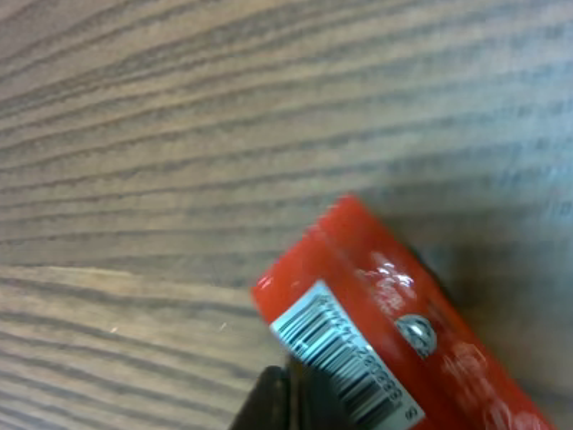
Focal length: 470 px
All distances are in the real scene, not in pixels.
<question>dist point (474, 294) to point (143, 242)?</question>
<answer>3 inches.</answer>
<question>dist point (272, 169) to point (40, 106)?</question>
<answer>3 inches.</answer>
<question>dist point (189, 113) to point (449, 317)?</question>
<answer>3 inches.</answer>
